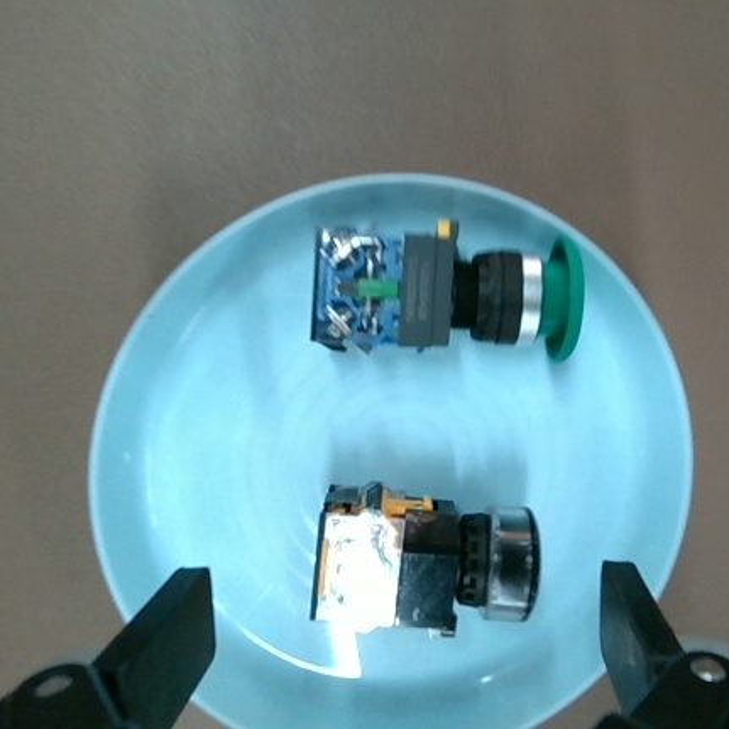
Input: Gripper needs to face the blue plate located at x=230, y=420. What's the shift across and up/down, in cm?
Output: left: 6, up: 3
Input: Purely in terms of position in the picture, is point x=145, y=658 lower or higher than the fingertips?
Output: lower
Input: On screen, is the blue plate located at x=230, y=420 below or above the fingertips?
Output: above
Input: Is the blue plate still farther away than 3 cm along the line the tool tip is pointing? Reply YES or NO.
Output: YES
